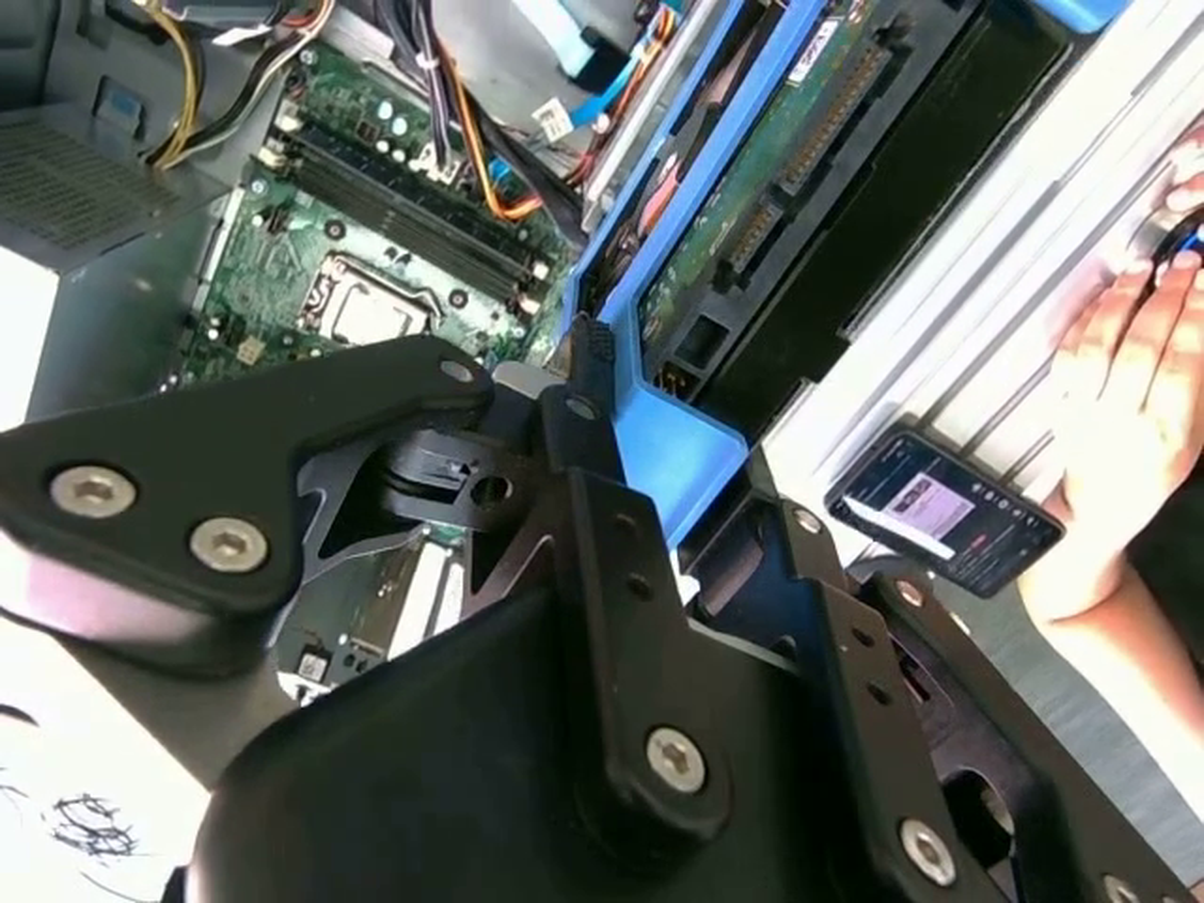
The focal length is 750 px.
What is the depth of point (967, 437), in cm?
48.8
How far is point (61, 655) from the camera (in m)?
0.06
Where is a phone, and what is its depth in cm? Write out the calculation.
Position in the image: (909, 493)
Edges: (916, 560), (974, 467)
Span in the image = √((974 − 916)² + (560 − 467)²) = 110 px
True span ≈ 7.8 cm
Distance from the camera = focal length × true span / span in the image = 750 × 7.8 / 110 = 53.2 cm
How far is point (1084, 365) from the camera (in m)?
0.43
